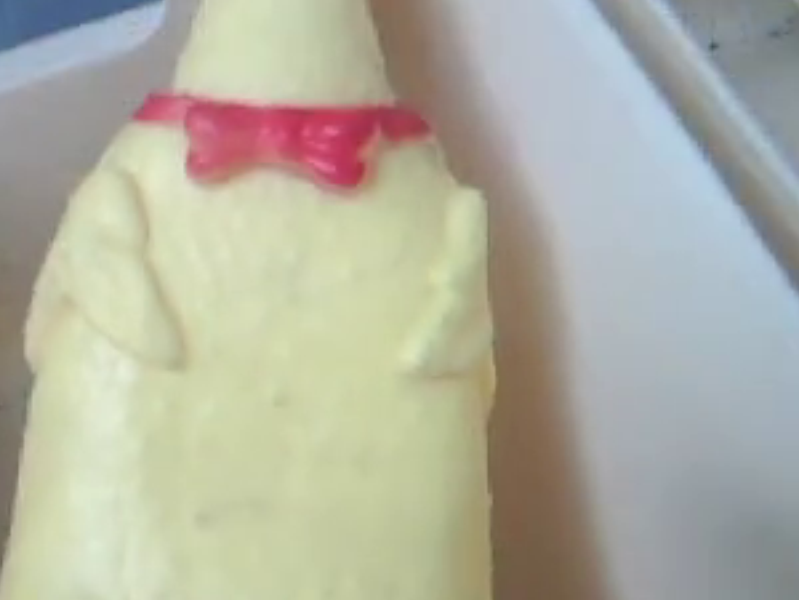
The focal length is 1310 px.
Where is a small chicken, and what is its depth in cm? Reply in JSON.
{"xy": [251, 478], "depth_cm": 21.8}
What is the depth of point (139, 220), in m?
0.212
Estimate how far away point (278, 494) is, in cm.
22.0
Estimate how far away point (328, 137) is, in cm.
20.9
